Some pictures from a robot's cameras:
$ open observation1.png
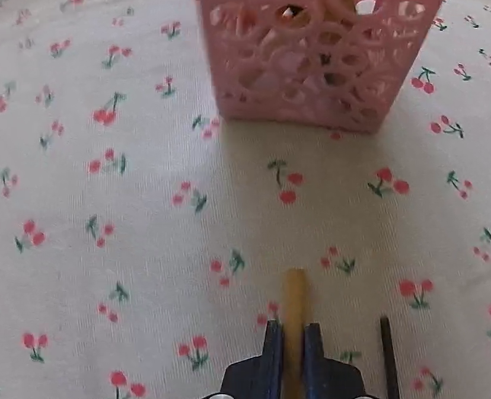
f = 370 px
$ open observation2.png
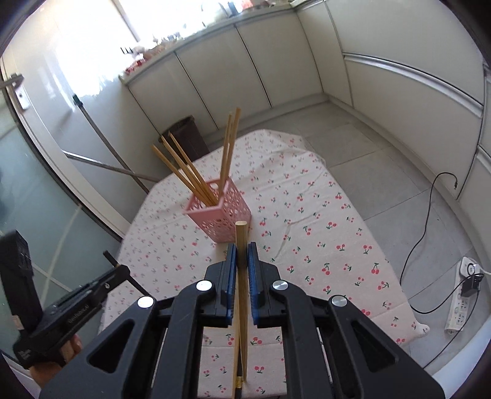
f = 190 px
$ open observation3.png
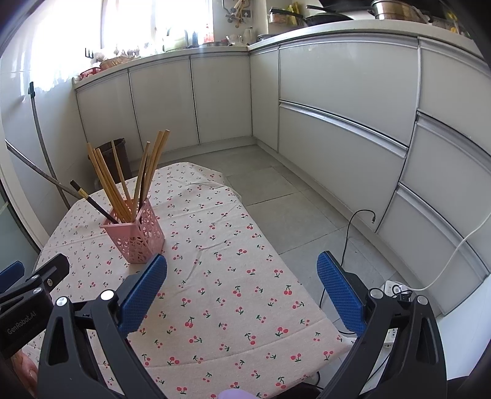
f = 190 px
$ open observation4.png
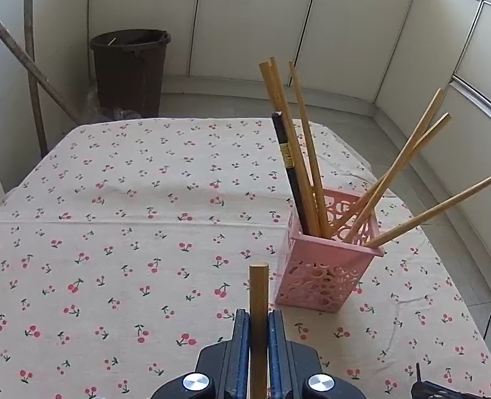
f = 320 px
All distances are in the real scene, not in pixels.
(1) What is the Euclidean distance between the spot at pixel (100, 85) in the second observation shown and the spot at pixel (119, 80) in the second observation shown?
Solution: about 21.9 cm
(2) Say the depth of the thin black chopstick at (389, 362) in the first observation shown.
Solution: about 11.5 cm
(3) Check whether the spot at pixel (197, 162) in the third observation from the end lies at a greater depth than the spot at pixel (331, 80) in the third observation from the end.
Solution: nope
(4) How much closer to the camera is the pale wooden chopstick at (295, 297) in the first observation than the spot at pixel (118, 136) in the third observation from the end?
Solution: 68.2 cm
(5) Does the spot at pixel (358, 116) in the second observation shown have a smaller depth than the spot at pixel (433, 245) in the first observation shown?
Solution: nope
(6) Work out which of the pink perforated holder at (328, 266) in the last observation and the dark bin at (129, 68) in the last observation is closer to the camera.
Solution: the pink perforated holder
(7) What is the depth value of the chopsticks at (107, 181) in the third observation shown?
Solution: about 27.9 cm
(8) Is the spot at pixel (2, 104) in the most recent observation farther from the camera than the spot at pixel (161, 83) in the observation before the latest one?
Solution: nope
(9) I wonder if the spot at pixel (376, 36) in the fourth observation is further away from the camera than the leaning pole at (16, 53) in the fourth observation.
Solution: yep
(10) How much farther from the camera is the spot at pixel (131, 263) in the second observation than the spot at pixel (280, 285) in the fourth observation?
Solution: 14.4 cm
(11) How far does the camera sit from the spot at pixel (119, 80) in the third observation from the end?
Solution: about 85.1 cm
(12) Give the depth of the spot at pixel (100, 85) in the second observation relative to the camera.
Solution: about 68.5 cm
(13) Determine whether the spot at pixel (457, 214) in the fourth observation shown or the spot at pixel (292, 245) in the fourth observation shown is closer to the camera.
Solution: the spot at pixel (292, 245) in the fourth observation shown
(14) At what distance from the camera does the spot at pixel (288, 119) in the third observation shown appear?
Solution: about 88.9 cm
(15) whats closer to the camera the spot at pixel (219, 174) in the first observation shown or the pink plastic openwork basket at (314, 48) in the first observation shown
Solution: the pink plastic openwork basket at (314, 48) in the first observation shown
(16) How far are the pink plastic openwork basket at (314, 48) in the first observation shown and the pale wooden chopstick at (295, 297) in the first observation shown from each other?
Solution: about 8.5 cm
